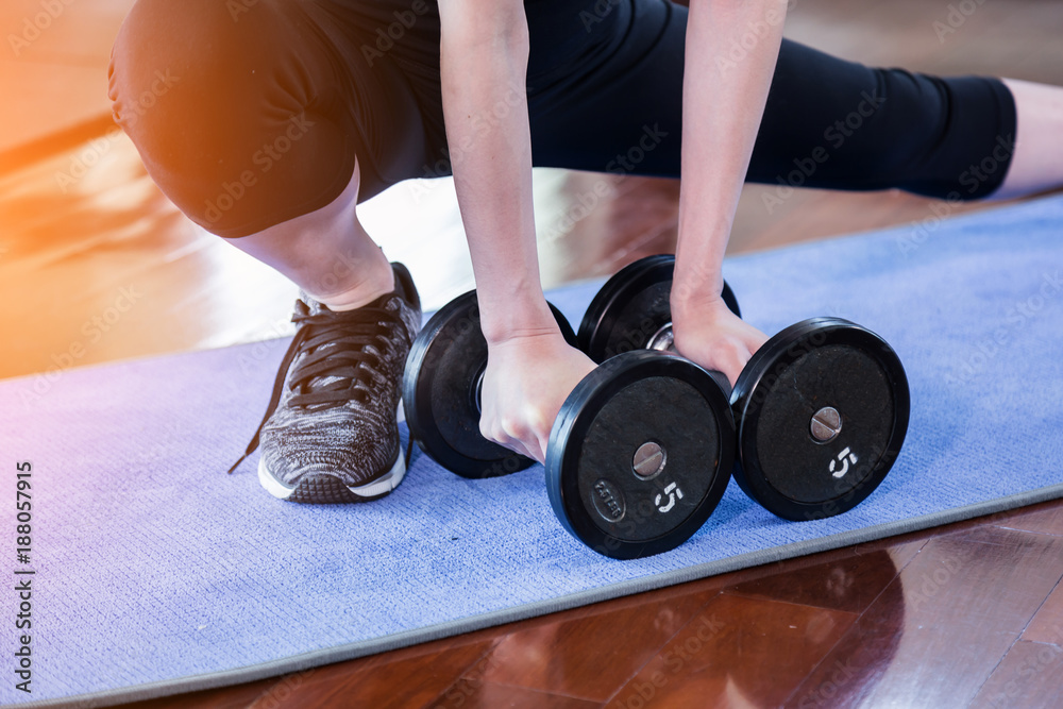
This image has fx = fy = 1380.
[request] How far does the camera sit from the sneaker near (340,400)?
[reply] 102.7cm.
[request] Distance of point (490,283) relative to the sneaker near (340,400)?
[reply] 19.2cm.
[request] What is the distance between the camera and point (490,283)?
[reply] 89.6cm.
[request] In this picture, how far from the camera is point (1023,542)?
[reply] 90.2cm.
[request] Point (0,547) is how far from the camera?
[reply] 97.2cm.
